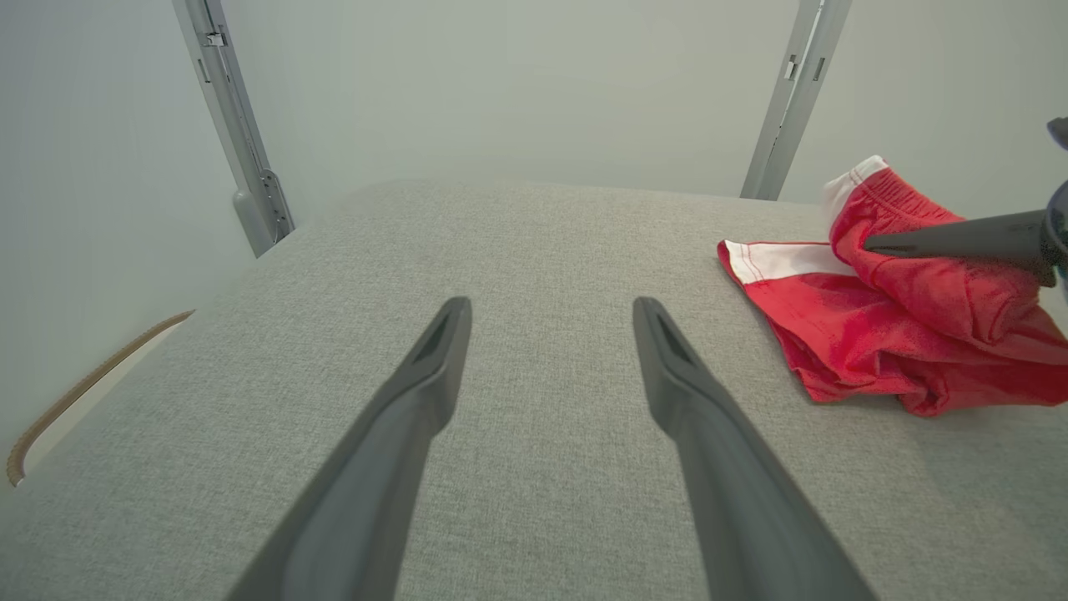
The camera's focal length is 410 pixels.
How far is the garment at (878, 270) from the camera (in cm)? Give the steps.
Physical size ≈ 15.3 cm
Edges: (829, 183), (956, 408)
Size in the image = sqrt((956 - 829)^2 + (408 - 183)^2) = 258 px
Depth = focal length * physical size / size in the image = 410 * 15.3 / 258 = 24.3 cm
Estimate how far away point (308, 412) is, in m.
0.227
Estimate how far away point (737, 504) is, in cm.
6.1
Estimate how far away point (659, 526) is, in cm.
18.6
